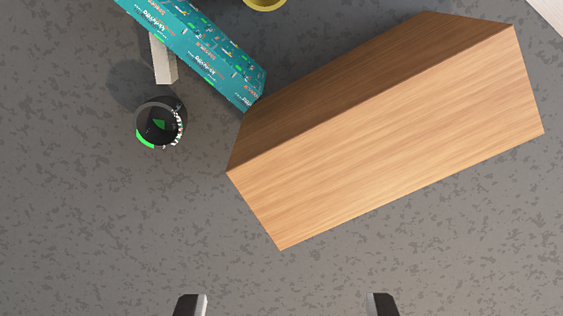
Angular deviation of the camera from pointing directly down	24 deg
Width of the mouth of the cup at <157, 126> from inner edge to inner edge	51 mm
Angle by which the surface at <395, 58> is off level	90 deg
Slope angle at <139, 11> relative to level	0 deg
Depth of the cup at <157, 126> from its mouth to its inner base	43 mm
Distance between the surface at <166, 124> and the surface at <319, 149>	265 mm
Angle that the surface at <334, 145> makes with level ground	0 deg
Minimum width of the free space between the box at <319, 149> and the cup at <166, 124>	73 mm
